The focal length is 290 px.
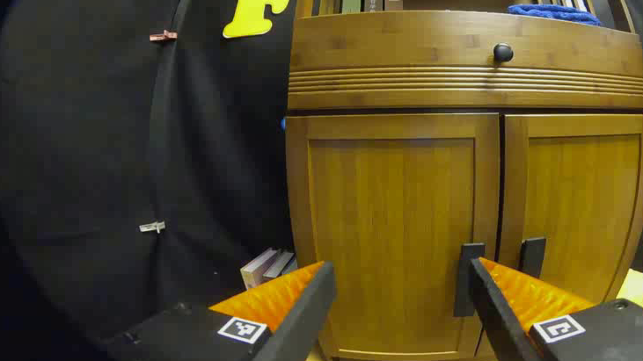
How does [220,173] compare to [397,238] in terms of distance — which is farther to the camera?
[220,173]

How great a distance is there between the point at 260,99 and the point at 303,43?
19.79 inches

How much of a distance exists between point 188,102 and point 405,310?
90.9 cm

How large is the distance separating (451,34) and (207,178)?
0.855 metres

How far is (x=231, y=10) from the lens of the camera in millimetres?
794

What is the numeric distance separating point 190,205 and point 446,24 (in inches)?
37.61

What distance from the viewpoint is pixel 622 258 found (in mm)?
255

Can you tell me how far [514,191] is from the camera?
0.990ft

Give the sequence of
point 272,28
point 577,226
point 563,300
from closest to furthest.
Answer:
point 563,300 < point 577,226 < point 272,28

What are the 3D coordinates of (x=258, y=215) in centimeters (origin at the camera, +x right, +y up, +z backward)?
(-20.9, -13.3, -90.0)

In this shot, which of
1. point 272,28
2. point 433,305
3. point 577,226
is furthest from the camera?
point 272,28

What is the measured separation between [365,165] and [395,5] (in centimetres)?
43.6

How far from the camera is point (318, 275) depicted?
5.78 inches

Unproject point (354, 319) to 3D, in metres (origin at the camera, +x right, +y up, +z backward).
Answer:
(0.035, -0.269, -0.423)

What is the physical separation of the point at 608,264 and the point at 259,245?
3.082ft

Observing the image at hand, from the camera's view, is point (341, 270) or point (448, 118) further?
point (341, 270)

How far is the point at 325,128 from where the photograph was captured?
1.181 feet

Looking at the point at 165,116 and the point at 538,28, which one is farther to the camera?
the point at 165,116

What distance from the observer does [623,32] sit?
17.4cm

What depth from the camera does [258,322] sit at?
0.097 meters

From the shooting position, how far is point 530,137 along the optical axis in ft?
0.918

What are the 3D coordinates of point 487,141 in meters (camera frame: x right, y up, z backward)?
(0.206, 0.050, -0.304)

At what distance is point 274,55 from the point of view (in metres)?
0.792
